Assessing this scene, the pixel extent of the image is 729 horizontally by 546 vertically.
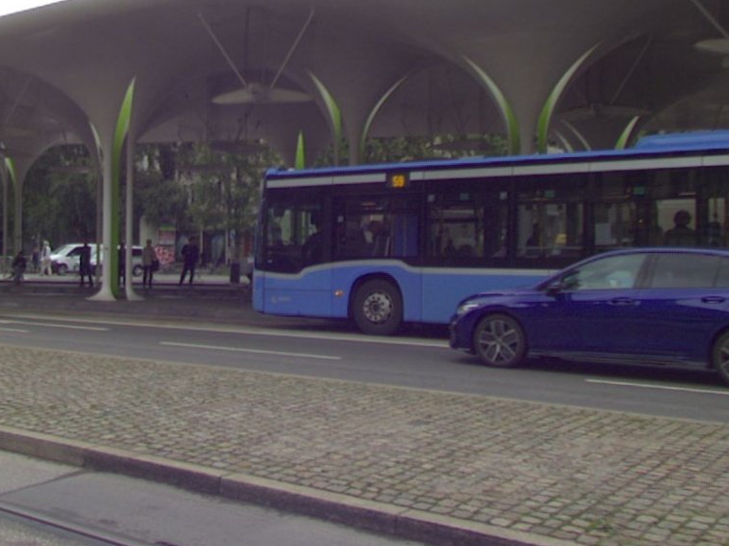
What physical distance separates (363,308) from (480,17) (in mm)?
6757

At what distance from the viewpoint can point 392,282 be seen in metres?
16.3

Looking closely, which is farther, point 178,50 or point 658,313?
point 178,50

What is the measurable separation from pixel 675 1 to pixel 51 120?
26991mm

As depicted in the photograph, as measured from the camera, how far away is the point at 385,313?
1621cm

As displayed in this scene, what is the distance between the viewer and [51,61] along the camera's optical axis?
23089 mm

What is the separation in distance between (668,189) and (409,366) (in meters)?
5.66

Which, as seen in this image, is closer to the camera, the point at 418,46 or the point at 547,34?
the point at 547,34

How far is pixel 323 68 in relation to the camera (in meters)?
24.6

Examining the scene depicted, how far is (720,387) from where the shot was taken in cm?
1046

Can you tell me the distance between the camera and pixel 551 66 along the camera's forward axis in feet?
68.4

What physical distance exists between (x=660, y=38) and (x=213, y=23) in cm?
1132

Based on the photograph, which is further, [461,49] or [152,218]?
[152,218]

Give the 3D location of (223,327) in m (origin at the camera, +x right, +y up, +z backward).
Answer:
(-2.59, -0.98, -17.52)

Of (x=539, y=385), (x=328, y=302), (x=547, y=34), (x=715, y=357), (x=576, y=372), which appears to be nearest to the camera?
(x=539, y=385)

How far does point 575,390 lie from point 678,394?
36.7 inches

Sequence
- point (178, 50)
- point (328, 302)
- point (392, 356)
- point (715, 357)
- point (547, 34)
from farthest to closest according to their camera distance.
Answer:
1. point (178, 50)
2. point (547, 34)
3. point (328, 302)
4. point (392, 356)
5. point (715, 357)

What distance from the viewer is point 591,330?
11.3 meters

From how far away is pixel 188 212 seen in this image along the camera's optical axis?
7329 centimetres

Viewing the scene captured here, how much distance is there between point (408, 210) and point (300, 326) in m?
3.58

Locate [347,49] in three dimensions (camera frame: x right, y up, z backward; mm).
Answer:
(-472, 5372, -23824)

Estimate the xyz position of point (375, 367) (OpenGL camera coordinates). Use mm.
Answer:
(89, -1064, -11490)

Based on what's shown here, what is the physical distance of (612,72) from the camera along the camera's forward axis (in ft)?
95.5
